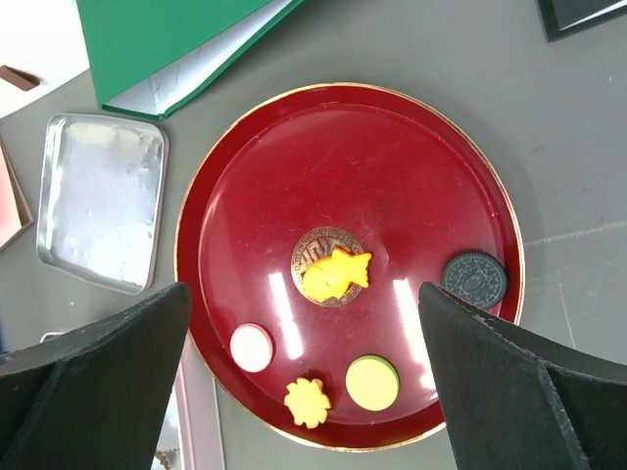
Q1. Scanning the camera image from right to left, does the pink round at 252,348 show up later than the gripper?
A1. Yes

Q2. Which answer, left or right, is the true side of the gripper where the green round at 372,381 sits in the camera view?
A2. Right

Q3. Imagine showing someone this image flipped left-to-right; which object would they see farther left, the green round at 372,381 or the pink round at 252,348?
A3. The green round

